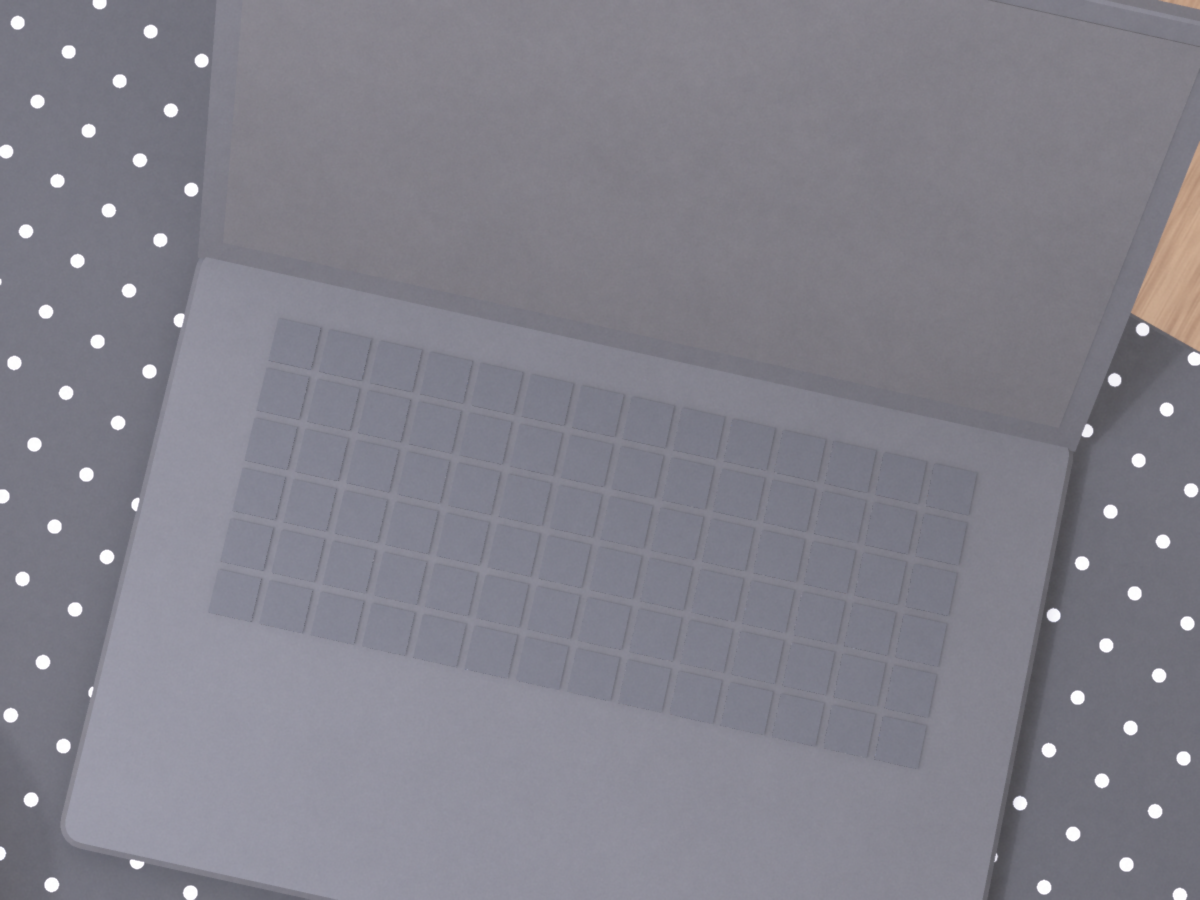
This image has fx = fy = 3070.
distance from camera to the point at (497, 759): 111 centimetres
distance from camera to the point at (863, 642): 112 centimetres
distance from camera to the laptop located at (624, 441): 113 centimetres
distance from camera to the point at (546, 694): 111 centimetres
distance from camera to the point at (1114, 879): 112 centimetres
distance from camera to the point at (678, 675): 111 centimetres
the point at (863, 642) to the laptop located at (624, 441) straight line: 11 centimetres
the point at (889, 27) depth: 100 centimetres
